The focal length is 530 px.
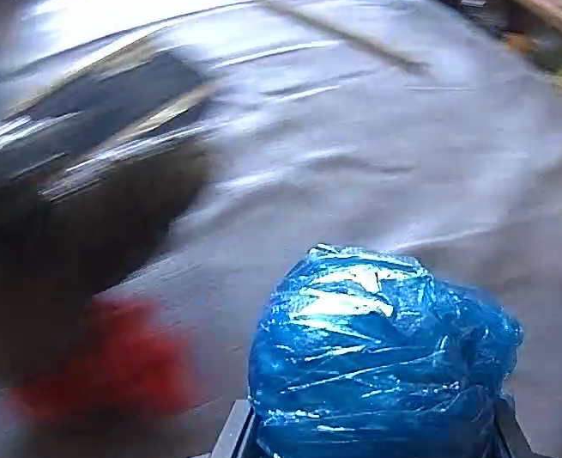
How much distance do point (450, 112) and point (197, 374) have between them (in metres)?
0.278

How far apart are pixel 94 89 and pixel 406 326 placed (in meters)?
0.195

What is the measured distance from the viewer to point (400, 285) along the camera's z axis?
101mm

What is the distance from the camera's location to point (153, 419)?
20.4cm

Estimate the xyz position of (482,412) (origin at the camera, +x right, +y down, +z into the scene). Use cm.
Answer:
(3.7, 3.4, 8.8)

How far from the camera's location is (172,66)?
0.241 metres

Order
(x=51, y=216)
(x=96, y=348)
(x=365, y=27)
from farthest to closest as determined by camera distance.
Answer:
(x=365, y=27), (x=96, y=348), (x=51, y=216)

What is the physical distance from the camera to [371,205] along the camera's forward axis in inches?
11.89

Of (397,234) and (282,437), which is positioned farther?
(397,234)

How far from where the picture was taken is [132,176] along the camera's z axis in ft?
0.589

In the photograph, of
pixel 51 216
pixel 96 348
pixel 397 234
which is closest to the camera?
pixel 51 216

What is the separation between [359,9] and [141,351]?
17.57 inches

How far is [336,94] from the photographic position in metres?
0.387

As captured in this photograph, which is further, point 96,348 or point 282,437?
point 96,348

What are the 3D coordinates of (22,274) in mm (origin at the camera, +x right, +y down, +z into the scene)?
(-82, 12, 152)

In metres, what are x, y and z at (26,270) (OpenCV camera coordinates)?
(-0.081, 0.011, 0.152)

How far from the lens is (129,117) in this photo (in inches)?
8.87

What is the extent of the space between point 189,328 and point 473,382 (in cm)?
16.6

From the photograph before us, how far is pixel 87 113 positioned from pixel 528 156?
291 millimetres

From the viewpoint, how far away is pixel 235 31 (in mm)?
456

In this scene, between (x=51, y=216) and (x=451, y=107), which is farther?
(x=451, y=107)

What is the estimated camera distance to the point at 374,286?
0.335ft
